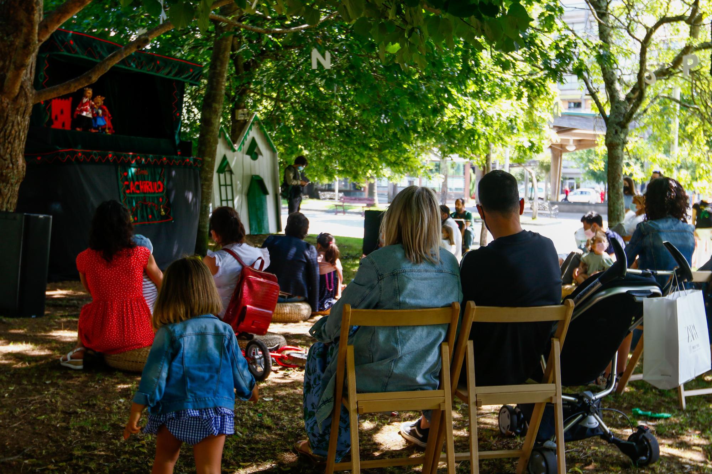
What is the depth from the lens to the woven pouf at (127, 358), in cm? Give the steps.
Edge pixels: (103, 357), (150, 348)
True size parallel to the image plane ≈ 36.3 cm
Apparent size = √((150 − 103)² + (357 − 348)²) = 48 px
Focal length ≈ 660 px
Distance from the camera = focal length × true size ÷ apparent size = 660 × 36.3 ÷ 48 = 499.1 cm
